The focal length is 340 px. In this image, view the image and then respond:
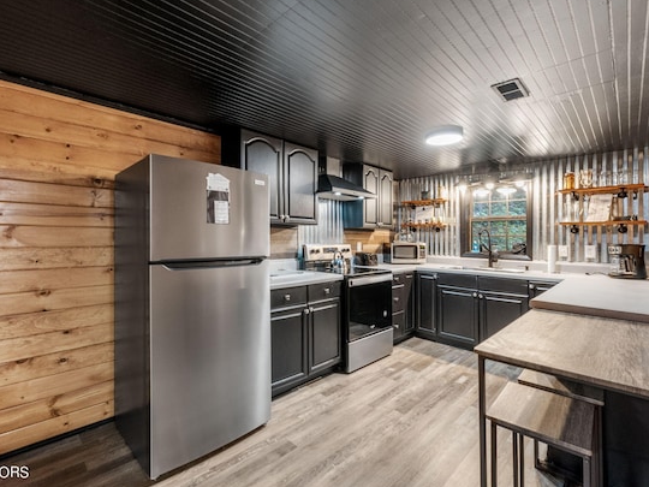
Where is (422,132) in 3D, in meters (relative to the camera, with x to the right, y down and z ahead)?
(0.87, -1.00, 3.10)

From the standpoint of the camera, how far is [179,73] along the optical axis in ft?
6.29

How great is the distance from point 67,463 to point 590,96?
3.97 m

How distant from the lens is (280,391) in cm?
266

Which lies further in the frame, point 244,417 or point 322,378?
point 322,378

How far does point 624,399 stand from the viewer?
5.27ft

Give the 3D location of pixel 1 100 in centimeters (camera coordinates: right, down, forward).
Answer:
(-189, -84, 185)

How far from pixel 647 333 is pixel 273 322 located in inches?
81.9

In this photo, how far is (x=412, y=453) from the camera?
6.73 feet

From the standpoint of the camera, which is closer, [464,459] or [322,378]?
[464,459]

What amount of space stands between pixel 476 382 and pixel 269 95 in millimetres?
2871

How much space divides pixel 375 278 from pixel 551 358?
2.33 m

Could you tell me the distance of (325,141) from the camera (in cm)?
327

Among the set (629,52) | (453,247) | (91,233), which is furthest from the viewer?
(453,247)

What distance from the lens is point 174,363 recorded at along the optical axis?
1815mm

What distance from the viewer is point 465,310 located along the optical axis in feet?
12.9

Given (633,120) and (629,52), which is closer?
(629,52)

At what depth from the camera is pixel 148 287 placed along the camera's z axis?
1749 millimetres

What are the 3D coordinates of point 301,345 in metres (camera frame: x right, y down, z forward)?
(-0.20, 0.84, 2.80)

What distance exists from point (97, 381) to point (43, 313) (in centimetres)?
59

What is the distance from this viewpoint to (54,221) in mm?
2057

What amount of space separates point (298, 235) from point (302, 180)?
0.63 meters

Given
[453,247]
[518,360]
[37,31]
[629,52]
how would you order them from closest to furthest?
[518,360] < [37,31] < [629,52] < [453,247]
